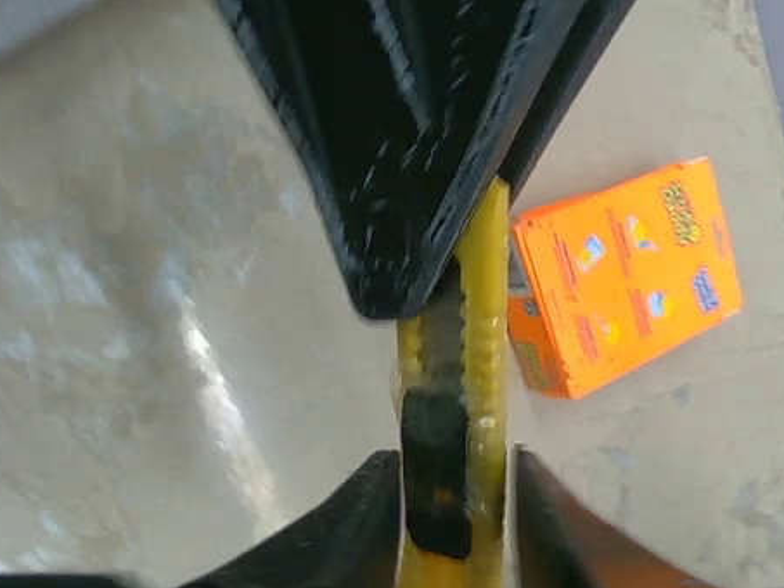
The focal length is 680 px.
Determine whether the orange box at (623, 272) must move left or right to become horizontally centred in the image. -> left
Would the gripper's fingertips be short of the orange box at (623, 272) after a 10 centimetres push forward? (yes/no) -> yes
